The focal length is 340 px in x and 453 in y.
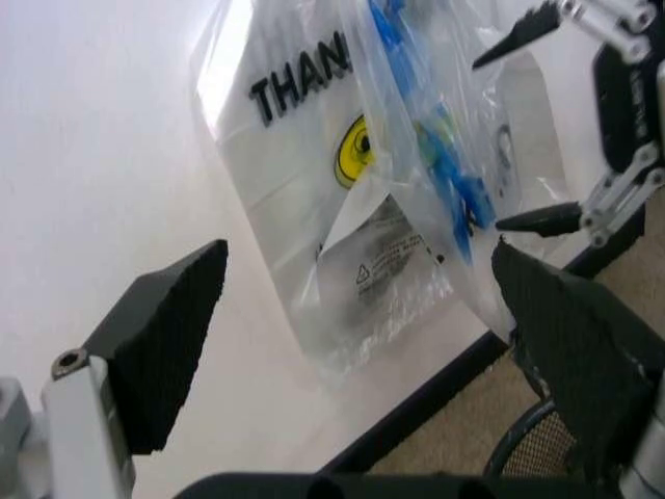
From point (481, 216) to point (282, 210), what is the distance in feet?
0.67

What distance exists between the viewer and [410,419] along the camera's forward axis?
21.69 inches

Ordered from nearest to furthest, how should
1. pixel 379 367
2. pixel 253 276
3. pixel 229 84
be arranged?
pixel 229 84
pixel 253 276
pixel 379 367

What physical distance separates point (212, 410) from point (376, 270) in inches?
9.59

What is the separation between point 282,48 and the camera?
32.8 centimetres

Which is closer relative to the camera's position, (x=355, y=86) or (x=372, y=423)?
(x=355, y=86)

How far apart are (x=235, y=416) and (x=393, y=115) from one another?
336mm

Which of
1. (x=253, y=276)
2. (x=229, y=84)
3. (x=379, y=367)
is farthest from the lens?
(x=379, y=367)

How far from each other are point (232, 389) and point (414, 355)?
0.27m

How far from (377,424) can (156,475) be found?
31.4cm

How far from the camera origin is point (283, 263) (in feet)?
1.23

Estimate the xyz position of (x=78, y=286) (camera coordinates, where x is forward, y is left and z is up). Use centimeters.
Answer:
(33.3, 25.5, -2.7)

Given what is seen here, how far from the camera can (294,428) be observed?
1.560ft

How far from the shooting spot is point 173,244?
35.7 centimetres

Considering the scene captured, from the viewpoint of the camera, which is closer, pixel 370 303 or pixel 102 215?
pixel 102 215

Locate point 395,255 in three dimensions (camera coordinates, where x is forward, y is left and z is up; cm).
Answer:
(41.6, -7.7, -0.4)

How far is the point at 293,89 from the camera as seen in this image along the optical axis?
13.42 inches

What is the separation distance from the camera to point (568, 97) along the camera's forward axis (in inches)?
20.18

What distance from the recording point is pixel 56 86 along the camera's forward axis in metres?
0.29

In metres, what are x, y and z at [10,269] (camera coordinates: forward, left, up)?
(0.310, 0.301, -0.013)

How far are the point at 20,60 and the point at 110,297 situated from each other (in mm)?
173

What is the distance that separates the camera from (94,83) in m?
0.30
